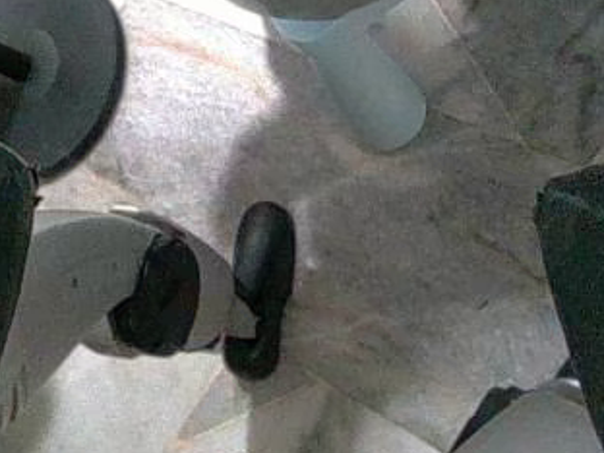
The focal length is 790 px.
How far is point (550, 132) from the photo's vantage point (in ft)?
2.54

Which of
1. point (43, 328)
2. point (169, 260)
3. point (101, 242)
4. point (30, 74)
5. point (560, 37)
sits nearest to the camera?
point (43, 328)

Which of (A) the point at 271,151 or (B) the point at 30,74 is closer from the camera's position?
(A) the point at 271,151

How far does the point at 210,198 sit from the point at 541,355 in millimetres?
382

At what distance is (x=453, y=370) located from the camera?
0.79 metres

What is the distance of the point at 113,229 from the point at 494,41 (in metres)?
0.48

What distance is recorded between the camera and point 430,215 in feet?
2.65

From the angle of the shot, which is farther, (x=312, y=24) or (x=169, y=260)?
(x=312, y=24)

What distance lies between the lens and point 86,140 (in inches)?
37.26

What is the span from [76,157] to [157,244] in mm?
484

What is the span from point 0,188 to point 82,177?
2.955 ft

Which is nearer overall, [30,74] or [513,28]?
[513,28]

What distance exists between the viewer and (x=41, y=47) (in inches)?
38.11

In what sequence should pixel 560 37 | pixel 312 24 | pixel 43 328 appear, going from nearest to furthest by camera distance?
1. pixel 43 328
2. pixel 312 24
3. pixel 560 37

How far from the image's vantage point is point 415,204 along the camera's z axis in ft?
2.66

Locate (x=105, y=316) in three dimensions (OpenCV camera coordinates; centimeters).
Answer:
(-12.1, 5.6, 47.5)

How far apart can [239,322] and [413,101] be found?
0.902ft

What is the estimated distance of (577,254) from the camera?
95 millimetres

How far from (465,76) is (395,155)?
0.350 feet

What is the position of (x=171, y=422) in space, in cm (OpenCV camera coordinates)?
(-15.0, 22.5, 89.8)

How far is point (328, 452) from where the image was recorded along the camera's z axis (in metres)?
0.83

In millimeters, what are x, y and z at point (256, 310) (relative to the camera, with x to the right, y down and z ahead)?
(-47, 87, 809)

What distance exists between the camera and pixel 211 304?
24.34 inches
